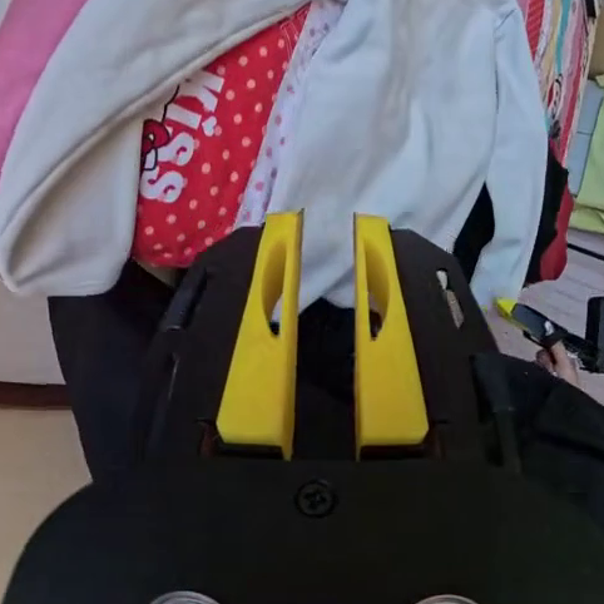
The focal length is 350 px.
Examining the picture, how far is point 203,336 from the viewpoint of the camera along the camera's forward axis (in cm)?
8.4

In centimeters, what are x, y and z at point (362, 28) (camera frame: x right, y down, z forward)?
(5.0, -23.4, 24.0)

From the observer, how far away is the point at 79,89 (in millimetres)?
151

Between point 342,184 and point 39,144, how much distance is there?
25.8 centimetres

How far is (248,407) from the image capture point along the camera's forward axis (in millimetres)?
73

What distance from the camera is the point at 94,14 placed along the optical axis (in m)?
0.136

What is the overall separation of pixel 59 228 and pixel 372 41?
0.296 metres

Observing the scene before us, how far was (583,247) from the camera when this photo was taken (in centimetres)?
188.8

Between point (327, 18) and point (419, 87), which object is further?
point (419, 87)

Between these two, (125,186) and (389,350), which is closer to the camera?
(389,350)

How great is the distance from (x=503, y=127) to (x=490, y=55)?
117 millimetres

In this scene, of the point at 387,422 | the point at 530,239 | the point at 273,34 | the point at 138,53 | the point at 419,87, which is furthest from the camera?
the point at 530,239

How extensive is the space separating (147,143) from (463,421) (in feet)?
0.773

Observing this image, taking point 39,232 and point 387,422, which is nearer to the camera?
point 387,422

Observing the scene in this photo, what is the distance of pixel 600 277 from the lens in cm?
187.1

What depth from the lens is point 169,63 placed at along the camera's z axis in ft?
0.575

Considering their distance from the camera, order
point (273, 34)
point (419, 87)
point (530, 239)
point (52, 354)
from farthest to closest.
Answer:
point (52, 354) → point (530, 239) → point (419, 87) → point (273, 34)

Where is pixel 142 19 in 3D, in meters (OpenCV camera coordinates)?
(-0.099, -0.156, 0.150)

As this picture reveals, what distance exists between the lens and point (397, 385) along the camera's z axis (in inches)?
2.93

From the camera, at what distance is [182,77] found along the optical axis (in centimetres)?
18.9

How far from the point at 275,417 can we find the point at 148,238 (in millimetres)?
225

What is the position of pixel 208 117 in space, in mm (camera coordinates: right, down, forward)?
(-70, -130, 227)

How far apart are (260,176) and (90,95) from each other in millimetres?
149
